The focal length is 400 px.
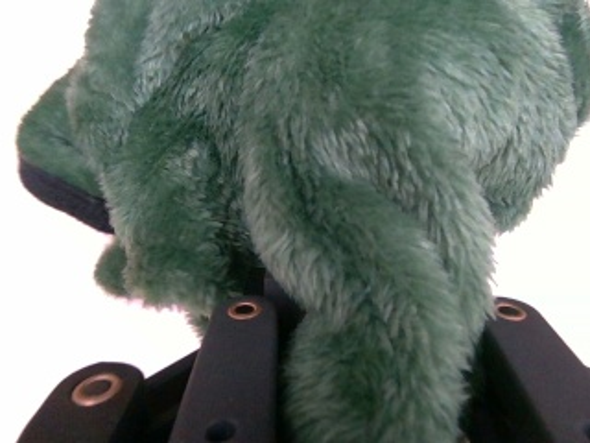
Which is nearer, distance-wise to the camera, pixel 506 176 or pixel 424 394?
pixel 424 394

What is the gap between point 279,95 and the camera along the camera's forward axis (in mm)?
78

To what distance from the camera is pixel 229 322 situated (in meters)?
0.074

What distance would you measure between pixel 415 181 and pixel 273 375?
0.131 feet

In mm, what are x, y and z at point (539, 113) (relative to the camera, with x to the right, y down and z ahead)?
(52, -23, 82)

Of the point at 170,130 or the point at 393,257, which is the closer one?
the point at 393,257

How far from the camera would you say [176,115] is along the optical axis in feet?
0.297

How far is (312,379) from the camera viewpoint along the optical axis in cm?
6.6

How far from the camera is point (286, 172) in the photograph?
0.250 feet

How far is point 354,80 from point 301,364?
0.169 feet

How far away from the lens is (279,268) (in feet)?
0.252

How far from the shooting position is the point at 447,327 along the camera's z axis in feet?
0.208

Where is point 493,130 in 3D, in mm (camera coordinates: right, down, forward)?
(40, -19, 79)

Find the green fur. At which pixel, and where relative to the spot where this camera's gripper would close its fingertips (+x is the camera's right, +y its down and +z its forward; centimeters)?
(342,183), offset (-0.7, -1.4, -3.9)

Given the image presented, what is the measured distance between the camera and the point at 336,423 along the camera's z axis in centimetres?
6.1

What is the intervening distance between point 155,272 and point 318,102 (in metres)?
0.054

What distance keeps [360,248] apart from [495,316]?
29 mm
